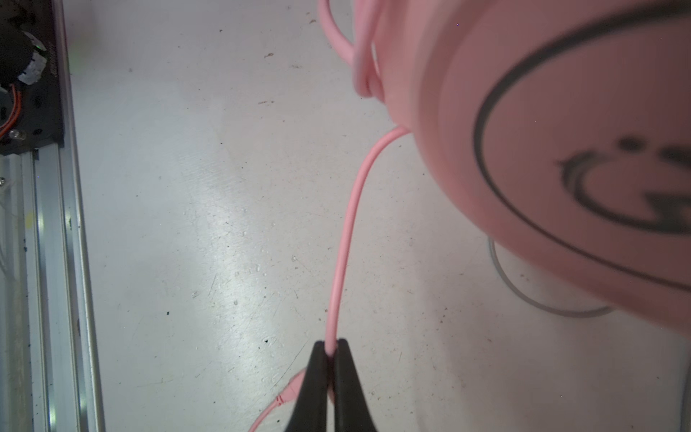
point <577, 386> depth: 0.205 m
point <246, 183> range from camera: 0.253 m
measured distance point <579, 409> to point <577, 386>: 0.016 m
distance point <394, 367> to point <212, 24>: 0.403 m
